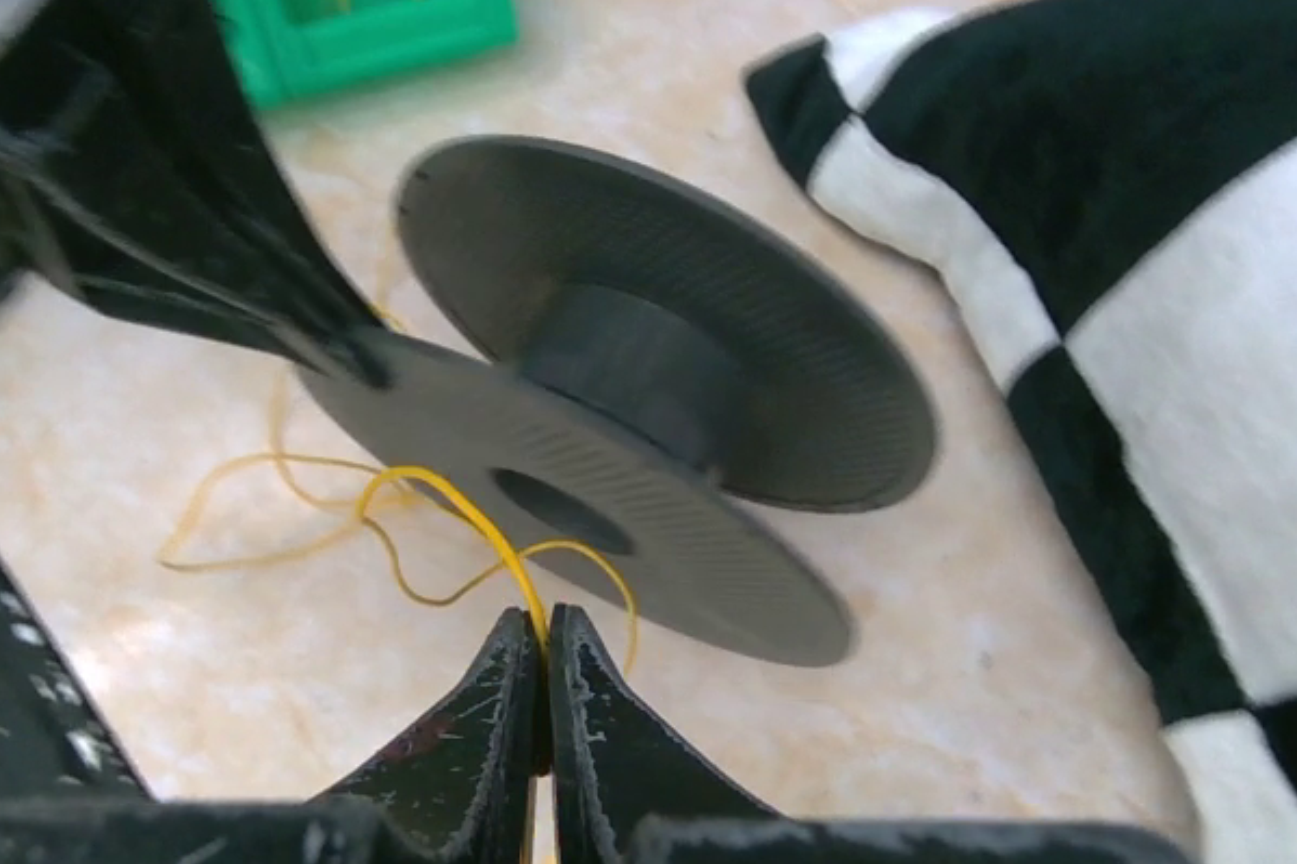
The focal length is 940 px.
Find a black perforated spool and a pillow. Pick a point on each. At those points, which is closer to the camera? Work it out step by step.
Black perforated spool: pixel (542, 221), depth ≈ 26.7 cm
Pillow: pixel (1168, 154), depth ≈ 30.8 cm
Depths: 26.7 < 30.8
Closer: black perforated spool
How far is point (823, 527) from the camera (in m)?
0.411
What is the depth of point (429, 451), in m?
0.300
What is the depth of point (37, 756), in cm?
39.7
